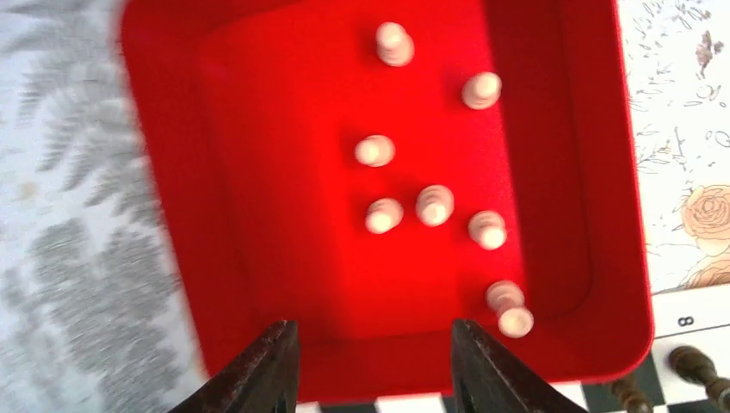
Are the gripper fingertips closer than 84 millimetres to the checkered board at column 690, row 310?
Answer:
no
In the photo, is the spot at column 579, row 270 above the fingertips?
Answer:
yes
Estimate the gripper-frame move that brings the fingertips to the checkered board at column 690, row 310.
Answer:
right: 156 millimetres, down: 51 millimetres, forward: 73 millimetres
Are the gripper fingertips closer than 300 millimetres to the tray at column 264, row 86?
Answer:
yes
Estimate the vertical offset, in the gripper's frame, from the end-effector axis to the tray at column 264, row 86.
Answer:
up: 45 millimetres
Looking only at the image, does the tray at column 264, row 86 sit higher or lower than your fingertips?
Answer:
higher
